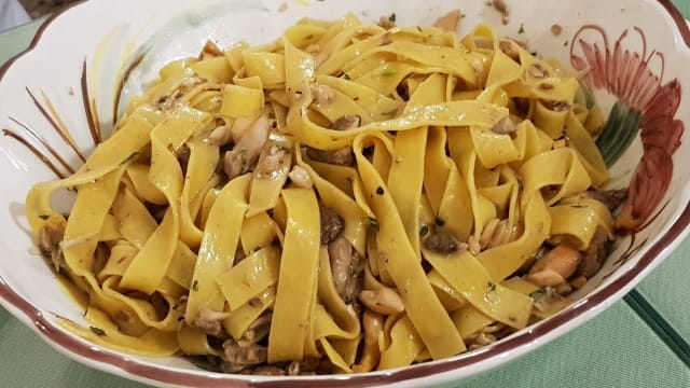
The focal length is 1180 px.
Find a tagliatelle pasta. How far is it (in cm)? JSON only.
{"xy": [333, 201], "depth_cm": 46.2}
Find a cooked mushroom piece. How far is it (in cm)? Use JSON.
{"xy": [247, 149], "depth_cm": 47.9}
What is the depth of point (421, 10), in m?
0.551
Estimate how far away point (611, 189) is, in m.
0.482
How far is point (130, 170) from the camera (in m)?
0.480
